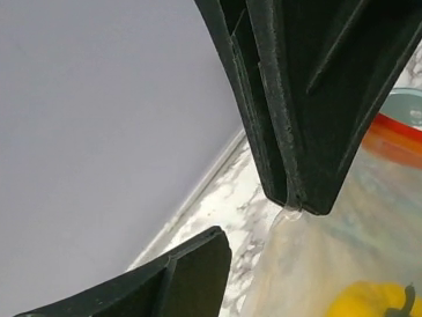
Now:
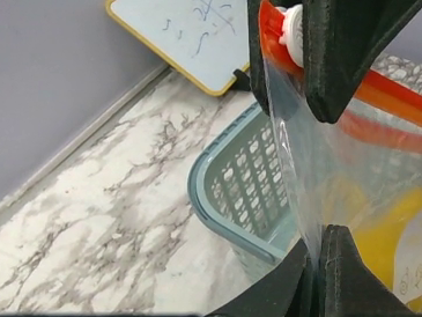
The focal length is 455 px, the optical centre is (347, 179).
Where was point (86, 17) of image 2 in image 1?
[205, 65]
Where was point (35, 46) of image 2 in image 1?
[170, 97]
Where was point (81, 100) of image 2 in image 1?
[211, 135]
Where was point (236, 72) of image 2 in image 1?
hidden
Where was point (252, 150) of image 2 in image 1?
hidden
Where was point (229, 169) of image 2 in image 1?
hidden
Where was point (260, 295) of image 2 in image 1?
on the gripper
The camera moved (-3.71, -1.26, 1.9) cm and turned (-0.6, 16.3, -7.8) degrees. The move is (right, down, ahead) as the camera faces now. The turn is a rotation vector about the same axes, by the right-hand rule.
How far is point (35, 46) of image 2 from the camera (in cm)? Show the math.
Match in image 1: (170, 97)
Lens distortion: too large to triangulate
Estimated depth ≈ 58.8 cm
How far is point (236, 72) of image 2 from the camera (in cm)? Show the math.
Match in image 1: hidden, so can't triangulate
Estimated depth ≈ 72.7 cm
